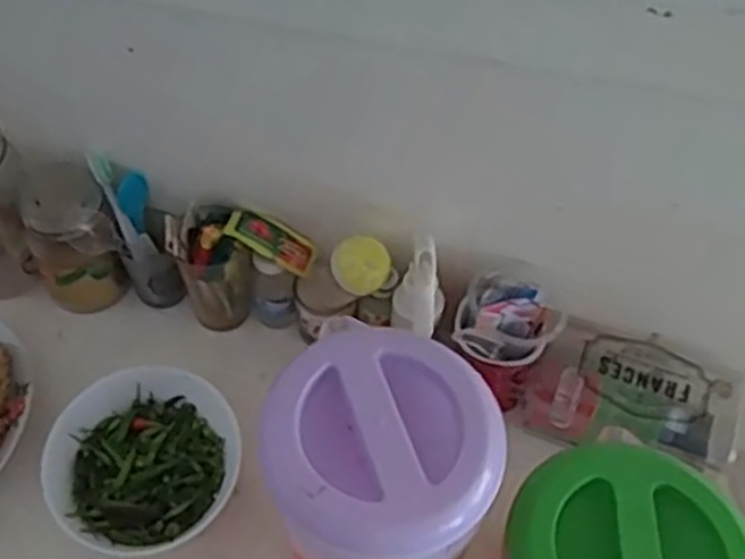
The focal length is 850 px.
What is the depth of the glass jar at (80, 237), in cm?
73.5
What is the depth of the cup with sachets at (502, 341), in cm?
65.1
